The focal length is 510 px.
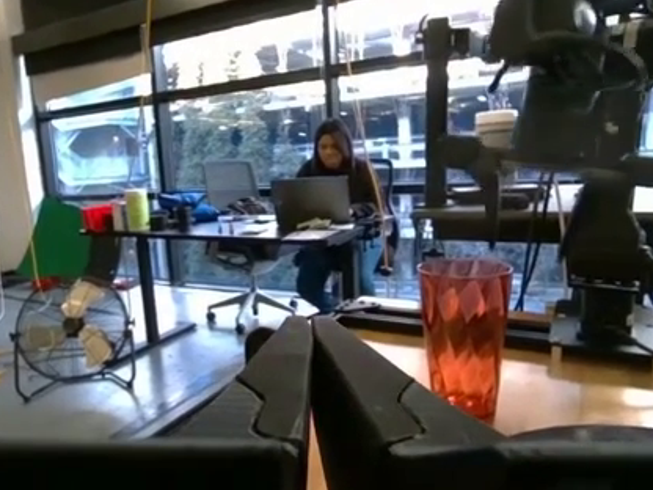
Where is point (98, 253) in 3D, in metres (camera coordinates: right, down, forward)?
(-1.545, 0.058, 3.261)

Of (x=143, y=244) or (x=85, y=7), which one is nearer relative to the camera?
(x=143, y=244)

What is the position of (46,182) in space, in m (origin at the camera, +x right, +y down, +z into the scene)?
(-2.972, -0.661, 5.047)

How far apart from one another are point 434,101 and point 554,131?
64.5cm

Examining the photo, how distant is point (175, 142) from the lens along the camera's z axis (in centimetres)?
434.5

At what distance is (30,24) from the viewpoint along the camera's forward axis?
4.774 meters

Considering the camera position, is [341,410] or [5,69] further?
[5,69]

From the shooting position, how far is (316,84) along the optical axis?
12.323 feet

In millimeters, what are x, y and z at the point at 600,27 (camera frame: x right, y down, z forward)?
(221, -178, 445)

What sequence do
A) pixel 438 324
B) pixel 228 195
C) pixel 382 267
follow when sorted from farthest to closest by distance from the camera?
pixel 228 195, pixel 382 267, pixel 438 324

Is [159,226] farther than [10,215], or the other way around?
[10,215]

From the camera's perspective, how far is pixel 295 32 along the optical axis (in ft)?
12.332

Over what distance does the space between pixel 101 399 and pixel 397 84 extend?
2715 millimetres

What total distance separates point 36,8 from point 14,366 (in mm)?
3871

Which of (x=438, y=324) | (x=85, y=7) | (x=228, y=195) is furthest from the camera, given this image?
(x=85, y=7)

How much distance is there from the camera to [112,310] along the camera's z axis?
111.00 inches

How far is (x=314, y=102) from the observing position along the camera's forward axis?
3.783 meters

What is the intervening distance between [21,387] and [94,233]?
0.936 m

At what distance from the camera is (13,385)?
259.2cm

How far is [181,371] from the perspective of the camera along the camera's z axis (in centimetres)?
276.2

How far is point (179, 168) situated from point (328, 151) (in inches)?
81.28

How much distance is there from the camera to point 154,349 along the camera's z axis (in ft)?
10.131

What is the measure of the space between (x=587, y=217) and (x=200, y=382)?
232.3 cm
